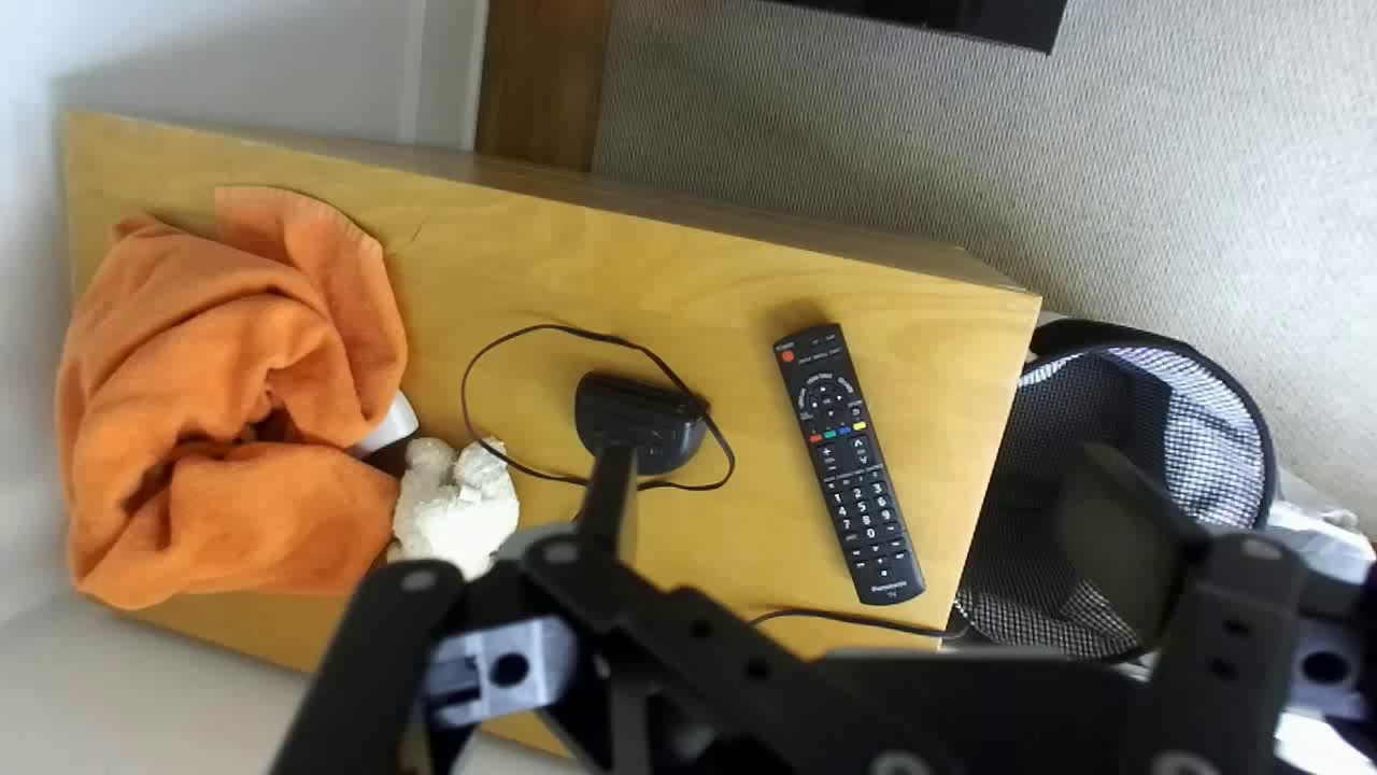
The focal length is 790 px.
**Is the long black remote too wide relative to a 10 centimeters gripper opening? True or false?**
False

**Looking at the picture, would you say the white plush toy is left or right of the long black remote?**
left

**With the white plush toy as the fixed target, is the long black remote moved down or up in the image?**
down

